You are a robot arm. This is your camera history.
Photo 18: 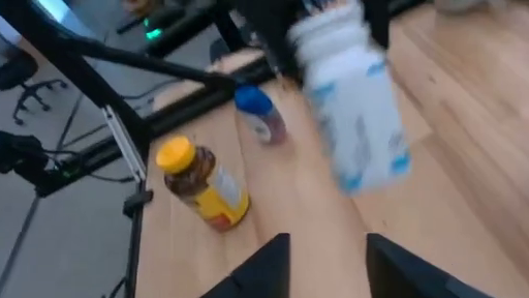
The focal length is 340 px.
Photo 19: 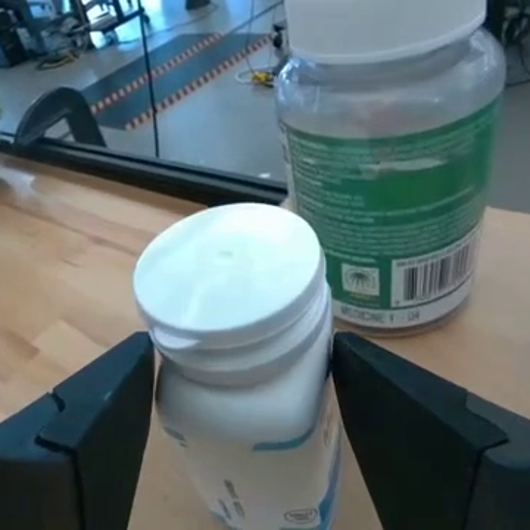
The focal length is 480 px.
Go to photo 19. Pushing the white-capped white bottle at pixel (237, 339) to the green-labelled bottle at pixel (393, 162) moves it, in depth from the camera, farther
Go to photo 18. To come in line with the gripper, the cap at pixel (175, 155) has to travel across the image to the right.
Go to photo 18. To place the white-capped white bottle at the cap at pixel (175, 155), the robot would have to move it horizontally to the left in the image.
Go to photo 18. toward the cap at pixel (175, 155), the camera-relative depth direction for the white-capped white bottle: farther
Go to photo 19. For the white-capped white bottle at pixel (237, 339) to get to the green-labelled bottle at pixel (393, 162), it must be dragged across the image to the right.
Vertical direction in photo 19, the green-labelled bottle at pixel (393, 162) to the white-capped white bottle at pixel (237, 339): down.
